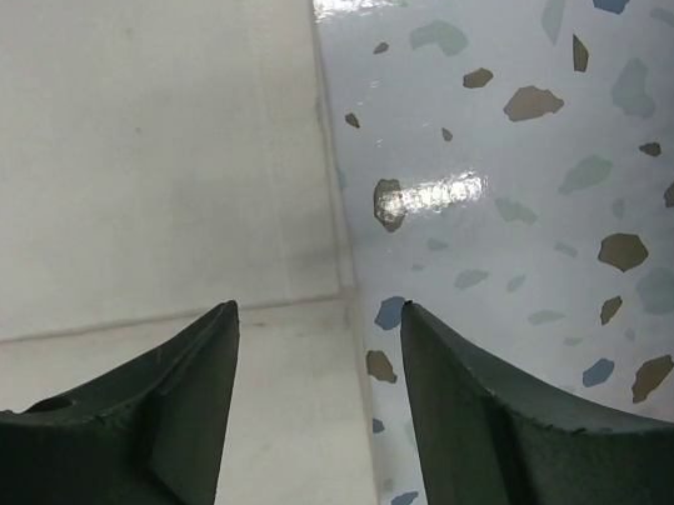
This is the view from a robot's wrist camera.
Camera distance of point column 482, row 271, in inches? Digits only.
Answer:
7.8
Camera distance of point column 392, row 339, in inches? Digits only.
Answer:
8.1
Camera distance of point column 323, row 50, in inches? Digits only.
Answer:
6.5
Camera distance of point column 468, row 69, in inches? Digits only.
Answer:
6.7
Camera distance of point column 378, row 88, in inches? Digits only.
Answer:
6.7
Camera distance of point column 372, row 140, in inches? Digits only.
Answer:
7.0
